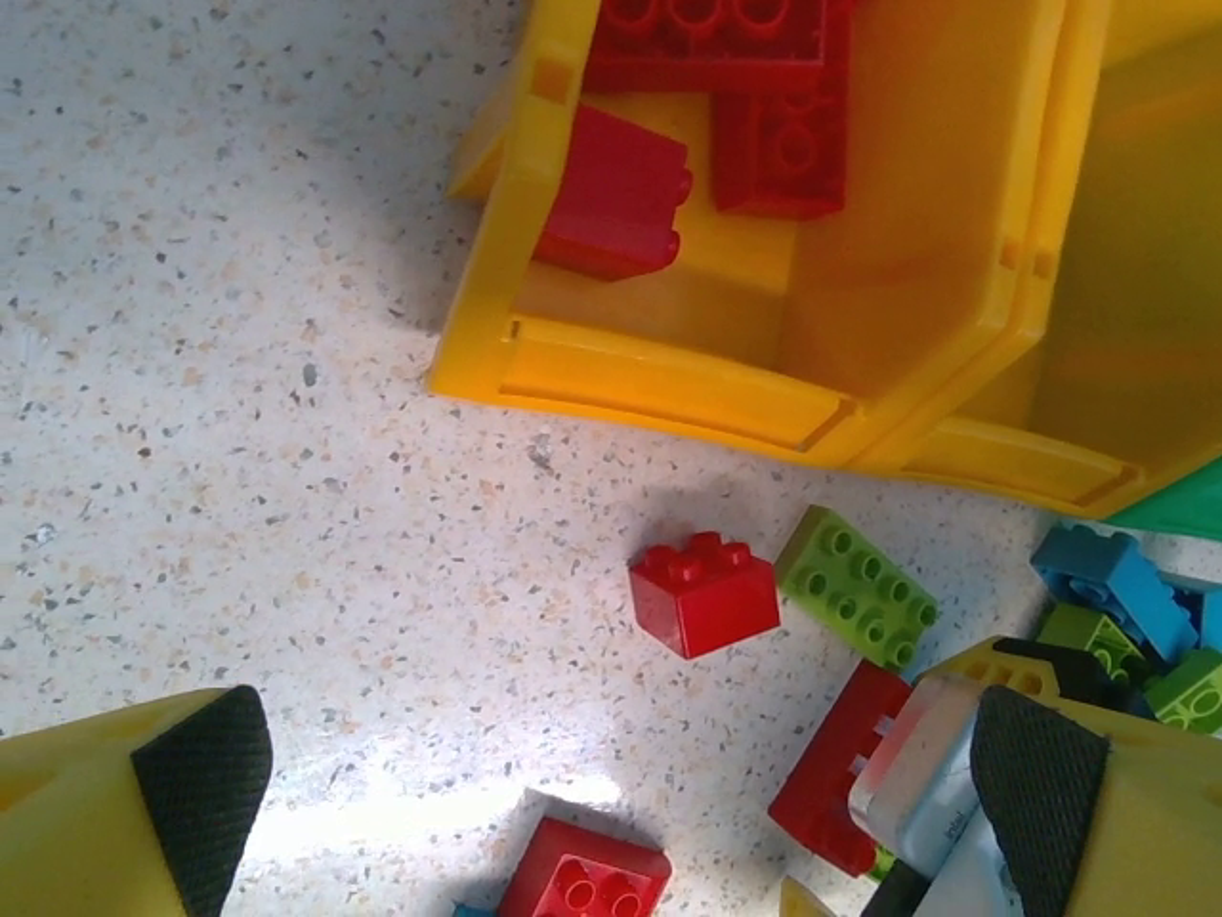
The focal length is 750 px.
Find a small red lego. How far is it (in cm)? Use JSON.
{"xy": [703, 595], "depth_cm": 20.3}
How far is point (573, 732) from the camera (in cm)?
22.5
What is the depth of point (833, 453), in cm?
21.1
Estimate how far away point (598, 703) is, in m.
0.227
